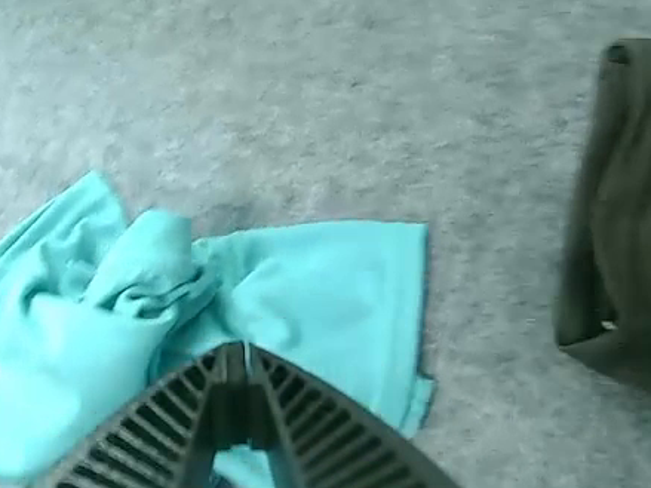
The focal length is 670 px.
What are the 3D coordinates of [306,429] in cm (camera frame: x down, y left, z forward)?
(3.0, 0.3, 10.7)

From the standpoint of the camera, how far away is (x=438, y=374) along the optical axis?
0.314m

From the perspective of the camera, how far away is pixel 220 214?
0.355 m

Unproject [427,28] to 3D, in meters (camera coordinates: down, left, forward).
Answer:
(-0.114, -0.054, 0.359)

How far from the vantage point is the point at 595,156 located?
0.326m

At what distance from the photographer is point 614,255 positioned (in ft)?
1.027

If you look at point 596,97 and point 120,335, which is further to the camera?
point 596,97

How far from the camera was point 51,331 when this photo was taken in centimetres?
28.1

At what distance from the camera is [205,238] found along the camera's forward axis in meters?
0.351

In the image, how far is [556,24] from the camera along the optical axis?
0.347 m

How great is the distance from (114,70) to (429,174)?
197mm

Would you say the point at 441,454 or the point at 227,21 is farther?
the point at 227,21

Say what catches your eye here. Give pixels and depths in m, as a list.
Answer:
- crumpled teal shirt (301, 294): 0.326 m

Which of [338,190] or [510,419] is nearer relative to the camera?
[510,419]

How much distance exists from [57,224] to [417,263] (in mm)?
197

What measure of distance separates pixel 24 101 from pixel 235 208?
0.157 m

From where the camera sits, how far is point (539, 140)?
33.4cm

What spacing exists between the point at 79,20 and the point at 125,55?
0.043 meters
